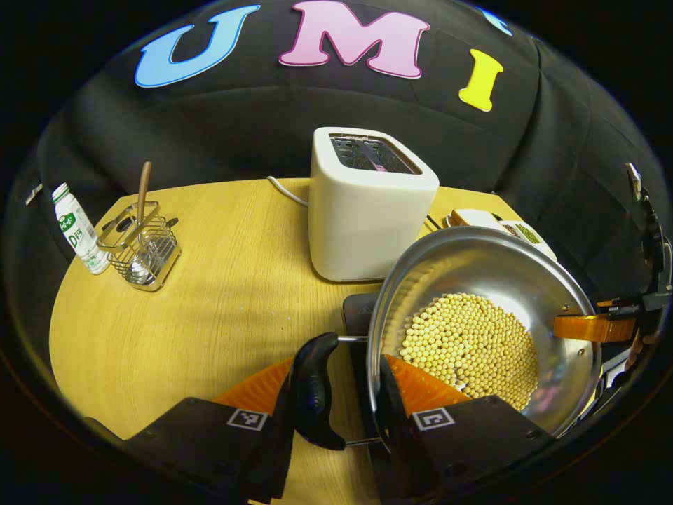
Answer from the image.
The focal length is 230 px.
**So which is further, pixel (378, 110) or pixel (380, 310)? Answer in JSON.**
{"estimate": "pixel (378, 110)"}

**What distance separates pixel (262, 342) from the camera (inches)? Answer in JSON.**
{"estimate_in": 8.9}

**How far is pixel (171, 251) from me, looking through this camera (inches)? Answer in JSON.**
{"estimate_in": 11.1}

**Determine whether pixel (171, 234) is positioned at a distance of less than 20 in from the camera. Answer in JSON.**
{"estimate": true}

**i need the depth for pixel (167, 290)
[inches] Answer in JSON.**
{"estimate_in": 10.0}

